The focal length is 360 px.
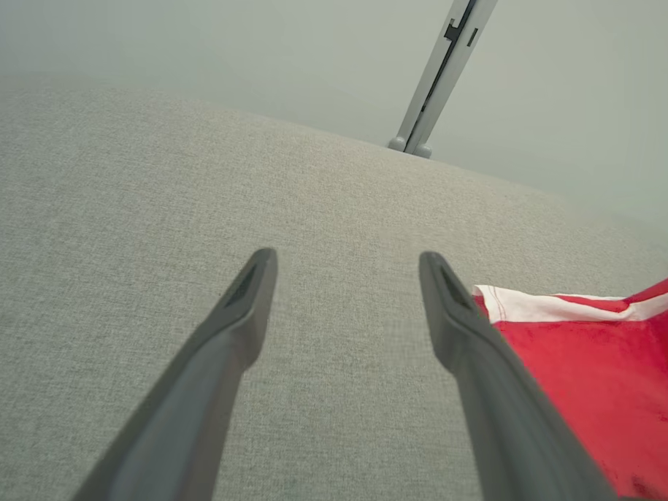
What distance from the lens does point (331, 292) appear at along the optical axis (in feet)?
0.848

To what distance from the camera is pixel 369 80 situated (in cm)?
75.0

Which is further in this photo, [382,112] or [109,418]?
[382,112]

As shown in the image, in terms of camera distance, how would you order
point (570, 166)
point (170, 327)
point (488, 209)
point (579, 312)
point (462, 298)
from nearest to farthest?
point (462, 298), point (170, 327), point (579, 312), point (488, 209), point (570, 166)

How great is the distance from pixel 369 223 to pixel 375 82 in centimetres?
54.8

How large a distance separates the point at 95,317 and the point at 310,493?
0.500 ft

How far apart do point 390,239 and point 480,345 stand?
0.808 feet

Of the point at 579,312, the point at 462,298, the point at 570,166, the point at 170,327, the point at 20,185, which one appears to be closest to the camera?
the point at 462,298

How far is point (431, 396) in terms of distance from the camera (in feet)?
0.748

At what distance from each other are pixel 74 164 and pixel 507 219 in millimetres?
430

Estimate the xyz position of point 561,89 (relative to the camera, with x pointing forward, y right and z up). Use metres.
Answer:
(0.763, 0.507, 0.359)

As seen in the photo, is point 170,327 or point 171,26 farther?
point 171,26

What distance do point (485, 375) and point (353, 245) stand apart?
23.1 centimetres

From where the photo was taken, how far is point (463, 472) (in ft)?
0.672

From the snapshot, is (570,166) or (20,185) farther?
(570,166)

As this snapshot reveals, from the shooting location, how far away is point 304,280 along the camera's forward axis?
25.9 cm

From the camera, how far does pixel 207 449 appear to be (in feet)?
0.208

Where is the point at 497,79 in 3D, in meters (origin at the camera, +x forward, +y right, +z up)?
(0.752, 0.356, 0.371)

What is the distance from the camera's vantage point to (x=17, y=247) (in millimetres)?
217

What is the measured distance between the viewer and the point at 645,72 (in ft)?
2.400

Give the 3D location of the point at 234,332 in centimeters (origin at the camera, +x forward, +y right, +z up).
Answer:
(7.7, -2.1, -1.8)

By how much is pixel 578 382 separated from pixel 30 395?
0.345 meters

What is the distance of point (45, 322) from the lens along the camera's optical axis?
193 millimetres
